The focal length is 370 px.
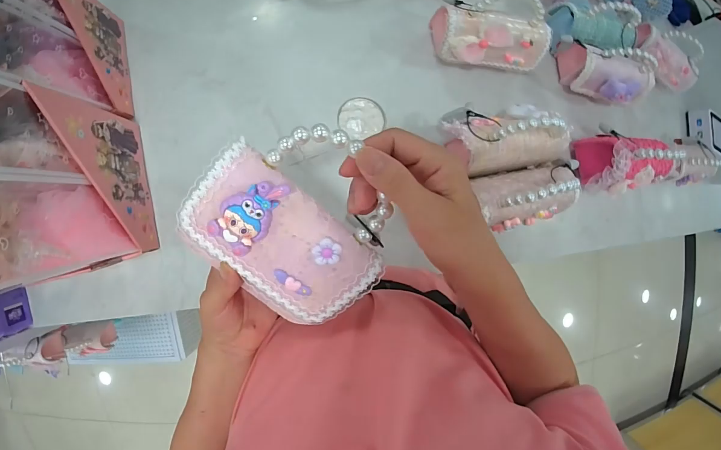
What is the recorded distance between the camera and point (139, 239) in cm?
40.8

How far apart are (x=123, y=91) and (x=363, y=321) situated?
0.457m

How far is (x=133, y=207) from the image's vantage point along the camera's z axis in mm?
404

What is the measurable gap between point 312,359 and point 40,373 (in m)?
2.095

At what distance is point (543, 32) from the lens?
411 millimetres

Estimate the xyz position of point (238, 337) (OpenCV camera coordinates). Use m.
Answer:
(-0.116, 0.106, 0.327)

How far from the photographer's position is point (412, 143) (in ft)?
0.817

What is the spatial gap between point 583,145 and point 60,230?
0.666m

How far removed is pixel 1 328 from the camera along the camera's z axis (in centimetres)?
36.1

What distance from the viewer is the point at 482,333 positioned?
31.9 centimetres

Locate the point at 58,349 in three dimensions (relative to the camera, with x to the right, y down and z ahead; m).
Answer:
(-0.646, 0.250, 0.565)

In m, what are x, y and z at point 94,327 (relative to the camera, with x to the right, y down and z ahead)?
(-0.661, 0.240, 0.725)

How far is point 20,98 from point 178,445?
413mm

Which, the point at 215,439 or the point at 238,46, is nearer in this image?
the point at 215,439

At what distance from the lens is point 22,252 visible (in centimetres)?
22.6

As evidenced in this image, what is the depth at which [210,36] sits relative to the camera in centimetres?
47.4

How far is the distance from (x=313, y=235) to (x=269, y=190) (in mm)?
48

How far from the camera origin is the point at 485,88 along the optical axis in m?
0.498

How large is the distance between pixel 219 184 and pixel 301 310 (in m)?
0.118
